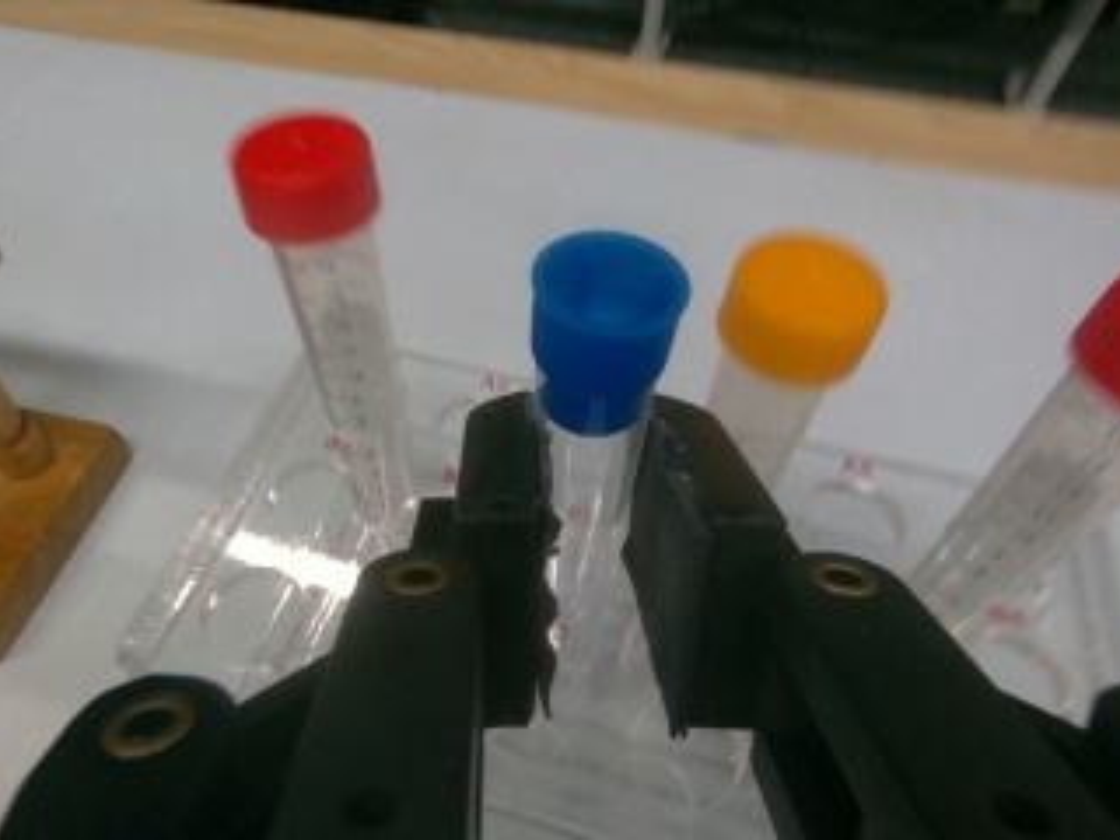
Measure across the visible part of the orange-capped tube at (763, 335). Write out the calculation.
Physical span ≈ 1.9 cm
Opposite edges: (718, 305), (834, 383)
Span in pixels = sqrt((834 - 718)^2 + (383 - 305)^2) = 140 px
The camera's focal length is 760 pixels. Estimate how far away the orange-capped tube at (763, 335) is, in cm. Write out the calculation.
Depth = focal length * physical span / span in pixels = 760 * 1.9 / 140 = 10.3 cm
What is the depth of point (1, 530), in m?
0.199
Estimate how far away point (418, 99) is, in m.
0.359
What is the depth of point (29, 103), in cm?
35.8
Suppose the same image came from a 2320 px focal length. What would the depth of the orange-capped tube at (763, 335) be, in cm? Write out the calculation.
Depth = focal length * physical span / span in pixels = 2320 * 1.9 / 140 = 31.5 cm
